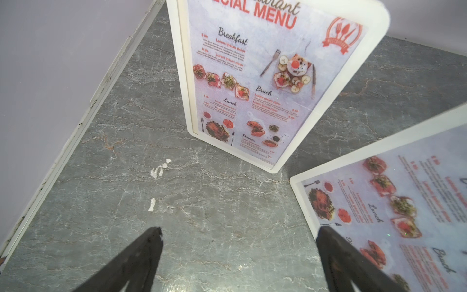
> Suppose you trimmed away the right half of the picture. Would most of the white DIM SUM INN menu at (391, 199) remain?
no
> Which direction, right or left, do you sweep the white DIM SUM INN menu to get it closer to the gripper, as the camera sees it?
left
